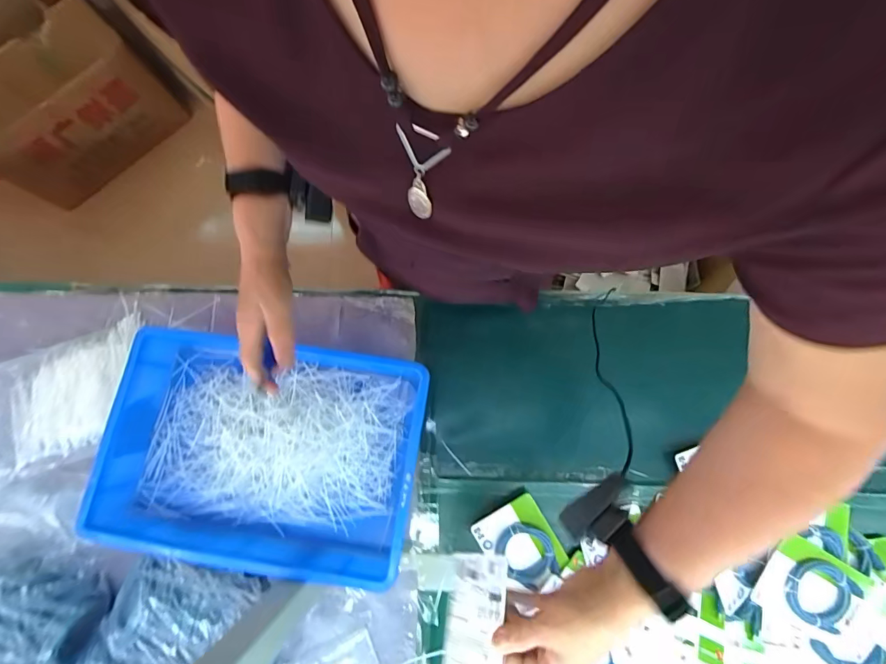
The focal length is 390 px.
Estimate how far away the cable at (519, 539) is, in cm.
55.5
